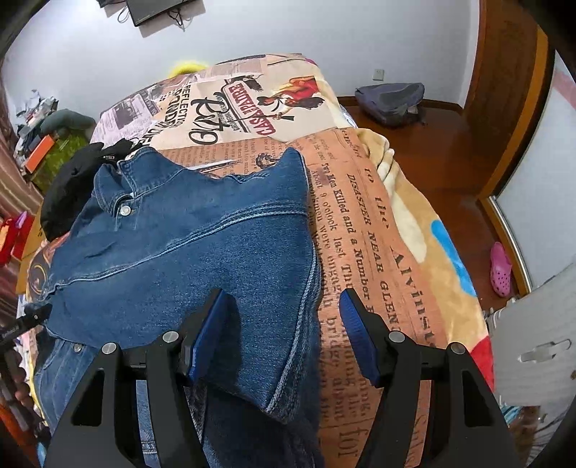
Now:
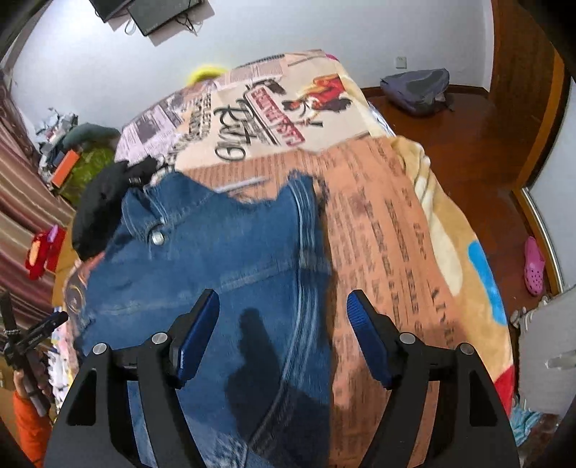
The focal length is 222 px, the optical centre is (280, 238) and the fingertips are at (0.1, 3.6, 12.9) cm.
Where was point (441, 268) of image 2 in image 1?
[404, 238]
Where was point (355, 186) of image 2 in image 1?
[320, 162]
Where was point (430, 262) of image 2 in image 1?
[393, 231]
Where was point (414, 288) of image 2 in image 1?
[377, 249]
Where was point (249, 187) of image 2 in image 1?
[218, 168]
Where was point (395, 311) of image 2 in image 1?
[359, 266]
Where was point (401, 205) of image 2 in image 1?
[363, 180]
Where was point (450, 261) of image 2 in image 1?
[412, 234]
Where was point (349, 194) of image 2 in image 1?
[314, 169]
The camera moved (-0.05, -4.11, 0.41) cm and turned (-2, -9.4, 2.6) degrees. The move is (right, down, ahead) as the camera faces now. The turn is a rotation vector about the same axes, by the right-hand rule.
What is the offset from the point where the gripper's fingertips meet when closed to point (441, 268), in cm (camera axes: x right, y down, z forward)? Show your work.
In image 1: (404, 238)
Lens distortion: too large to triangulate
Depth ≈ 17.1 cm
Right of the camera ≈ 15.4 cm
Down from the camera ≈ 2.9 cm
Offset = (right, down, depth) - fingertips = (15.4, 2.9, 17.1) - (0.1, 3.6, 12.9) = (15.3, -0.7, 4.2) cm
Would the fingertips close on that exact spot? no
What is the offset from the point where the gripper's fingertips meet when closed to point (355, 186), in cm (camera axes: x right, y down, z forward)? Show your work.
In image 1: (320, 162)
Lens distortion: small
With the camera's turn undone = (320, 162) rotated by (2, 9.4, -2.6) degrees = (356, 147)
Parallax in y = 147 - 186 = -39 px
Pixels from centre = 147 - 238 = -91 px
Depth = (focal length * move down - pixels from centre * move ahead) / parallax = (222 * (-4.11) - (-91) * 0.41) / (-39) = (-912.42 - (-37.31)) / (-39) = -875.11 / (-39) = 22.4 cm
Right of the camera ≈ 8.0 cm
Down from the camera ≈ -5.6 cm
Offset = (right, down, depth) - fingertips = (8.0, -5.6, 22.4) - (0.1, 3.6, 12.9) = (7.9, -9.2, 9.5) cm
Would the fingertips close on that exact spot? no
